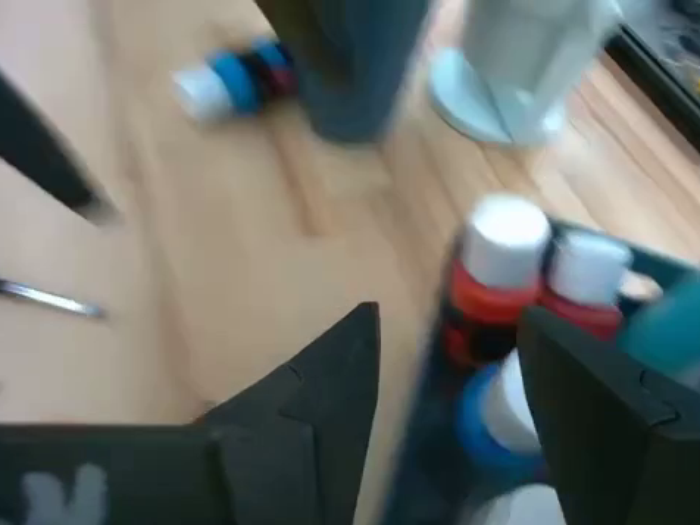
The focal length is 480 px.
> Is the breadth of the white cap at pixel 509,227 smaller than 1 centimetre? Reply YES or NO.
NO
